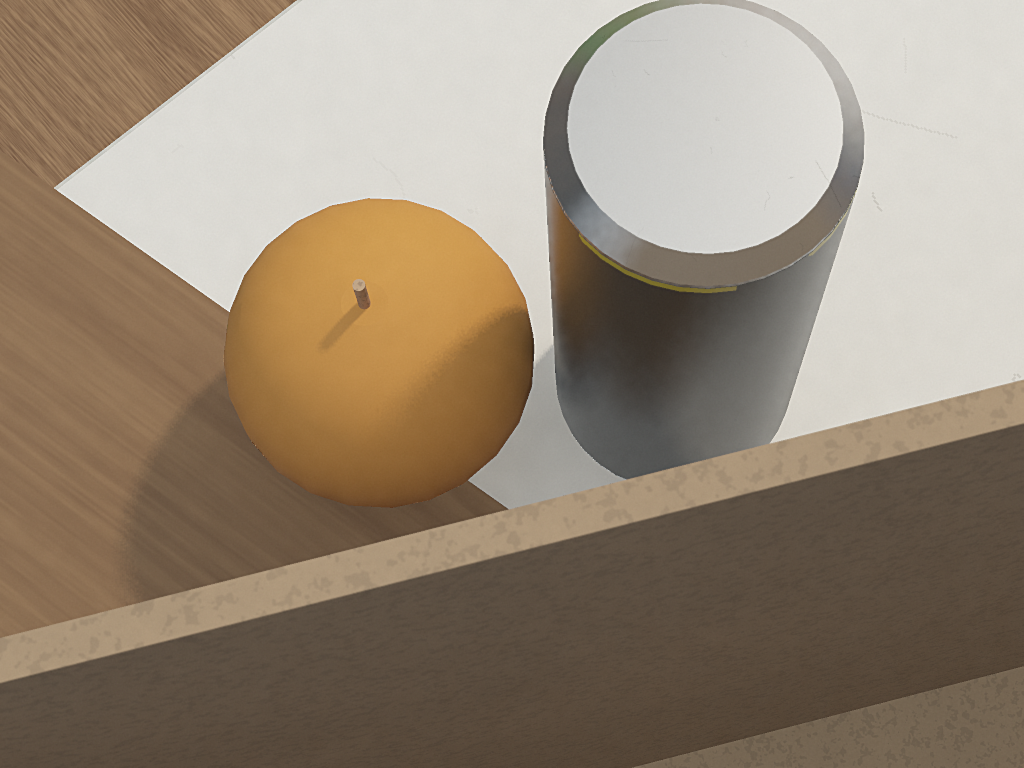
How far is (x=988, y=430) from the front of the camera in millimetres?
212

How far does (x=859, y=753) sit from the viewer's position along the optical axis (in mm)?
415

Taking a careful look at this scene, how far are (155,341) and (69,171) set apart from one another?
714mm

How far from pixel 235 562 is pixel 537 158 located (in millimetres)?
119

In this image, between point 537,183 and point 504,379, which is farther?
point 537,183

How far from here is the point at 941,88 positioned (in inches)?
18.38

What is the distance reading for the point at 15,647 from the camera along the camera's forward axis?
0.208 metres

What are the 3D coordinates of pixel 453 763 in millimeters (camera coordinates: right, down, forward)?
(-10, 67, 345)

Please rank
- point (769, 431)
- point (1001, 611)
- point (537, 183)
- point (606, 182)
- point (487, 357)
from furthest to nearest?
point (537, 183)
point (769, 431)
point (487, 357)
point (1001, 611)
point (606, 182)

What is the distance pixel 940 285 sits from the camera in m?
0.451

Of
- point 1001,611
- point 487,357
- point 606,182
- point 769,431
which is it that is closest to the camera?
point 606,182

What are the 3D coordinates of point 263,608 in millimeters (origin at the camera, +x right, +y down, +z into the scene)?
(-27, 24, 208)

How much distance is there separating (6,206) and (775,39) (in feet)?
0.715

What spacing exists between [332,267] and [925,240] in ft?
0.480

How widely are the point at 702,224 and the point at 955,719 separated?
15.5 centimetres

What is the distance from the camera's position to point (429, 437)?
0.393 meters

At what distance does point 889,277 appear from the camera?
452mm

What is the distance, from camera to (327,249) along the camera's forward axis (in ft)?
1.299

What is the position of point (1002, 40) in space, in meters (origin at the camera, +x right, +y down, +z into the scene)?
(0.118, -0.083, 0.470)

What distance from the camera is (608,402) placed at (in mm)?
389

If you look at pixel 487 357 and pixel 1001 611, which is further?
pixel 487 357

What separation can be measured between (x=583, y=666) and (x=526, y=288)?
181 millimetres
